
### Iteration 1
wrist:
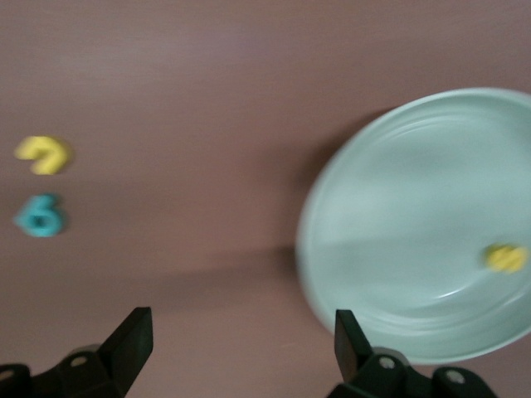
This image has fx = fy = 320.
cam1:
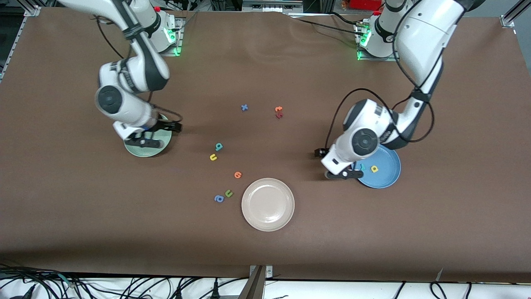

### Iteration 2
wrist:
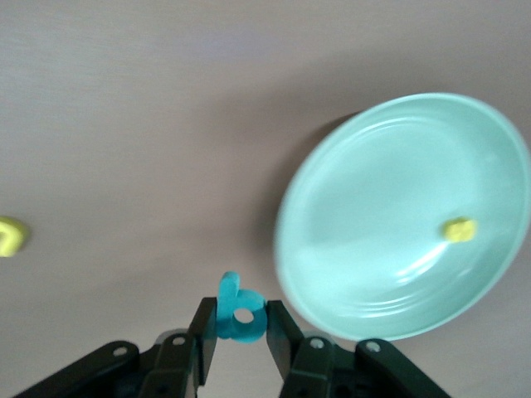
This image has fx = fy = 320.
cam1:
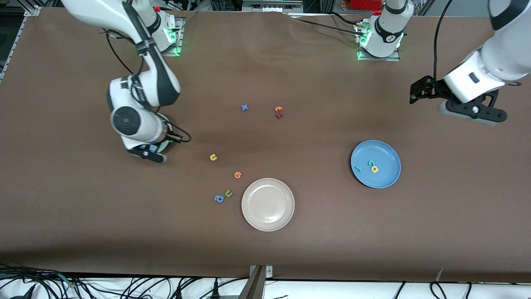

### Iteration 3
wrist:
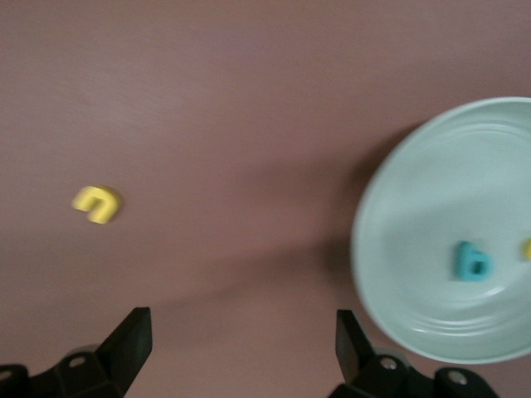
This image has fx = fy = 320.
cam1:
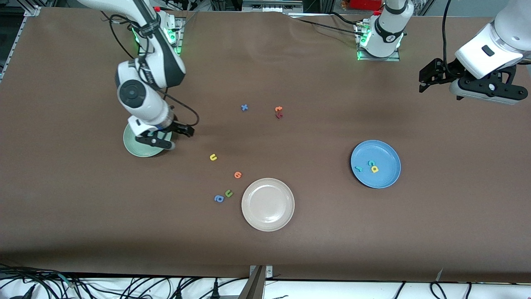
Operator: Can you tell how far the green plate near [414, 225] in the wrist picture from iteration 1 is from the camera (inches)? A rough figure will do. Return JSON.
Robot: {"answer_in": 9}
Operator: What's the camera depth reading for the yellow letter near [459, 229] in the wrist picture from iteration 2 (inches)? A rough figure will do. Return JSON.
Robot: {"answer_in": 10}
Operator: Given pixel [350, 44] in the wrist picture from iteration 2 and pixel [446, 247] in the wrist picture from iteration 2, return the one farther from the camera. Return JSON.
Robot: {"answer": "pixel [446, 247] in the wrist picture from iteration 2"}
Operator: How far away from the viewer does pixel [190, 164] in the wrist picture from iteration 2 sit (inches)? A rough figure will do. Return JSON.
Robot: {"answer_in": 9}
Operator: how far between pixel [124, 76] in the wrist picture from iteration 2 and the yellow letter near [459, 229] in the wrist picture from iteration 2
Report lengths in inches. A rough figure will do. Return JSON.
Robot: {"answer_in": 11}
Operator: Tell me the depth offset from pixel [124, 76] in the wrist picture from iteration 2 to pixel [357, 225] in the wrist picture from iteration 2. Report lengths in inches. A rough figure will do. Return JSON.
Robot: {"answer_in": 2}
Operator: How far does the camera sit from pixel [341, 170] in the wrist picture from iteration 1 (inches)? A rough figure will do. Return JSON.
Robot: {"answer_in": 8}
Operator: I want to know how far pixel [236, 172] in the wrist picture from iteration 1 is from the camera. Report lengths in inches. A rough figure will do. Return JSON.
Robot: {"answer_in": 9}
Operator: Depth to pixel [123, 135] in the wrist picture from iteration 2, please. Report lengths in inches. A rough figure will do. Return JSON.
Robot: {"answer_in": 8}
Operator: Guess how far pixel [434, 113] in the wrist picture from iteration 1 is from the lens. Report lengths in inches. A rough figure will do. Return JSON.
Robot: {"answer_in": 8}
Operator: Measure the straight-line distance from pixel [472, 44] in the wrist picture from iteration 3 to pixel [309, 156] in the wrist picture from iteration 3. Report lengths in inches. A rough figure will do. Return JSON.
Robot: {"answer_in": 5}
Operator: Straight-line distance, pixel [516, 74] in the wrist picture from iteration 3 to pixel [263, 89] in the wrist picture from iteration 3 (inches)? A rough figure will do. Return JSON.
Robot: {"answer_in": 7}
